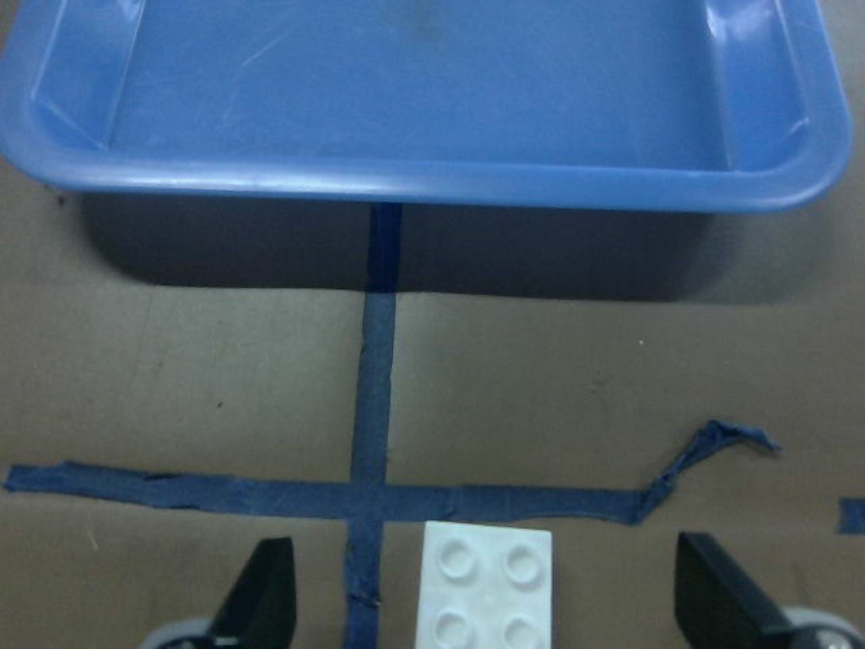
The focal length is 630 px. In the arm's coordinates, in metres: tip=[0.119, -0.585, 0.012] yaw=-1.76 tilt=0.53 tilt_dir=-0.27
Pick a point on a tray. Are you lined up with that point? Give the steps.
Tray: at (407, 183)
Spot straight below the gripper: (481, 550)
Gap right in the image ~ -0.019 m
Gap up in the image ~ 0.095 m
Image right, in the arm's axes = (cos(yaw), sin(yaw)) = (cos(-1.76), sin(-1.76)) = (-0.188, -0.982)
Image up, in the arm's axes = (-sin(yaw), cos(yaw)) = (0.982, -0.188)
Move = gap right * image right + gap up * image up = -0.019 * (-0.188, -0.982) + 0.095 * (0.982, -0.188) = (0.097, 0.001) m
Goal = tip + move = (0.119, -0.585) + (0.097, 0.001) = (0.216, -0.584) m
Distance to move = sqrt(0.097**2 + 0.001**2) = 0.097 m
Lined up (within 0.02 m)? 0.097 >= 0.02, so no
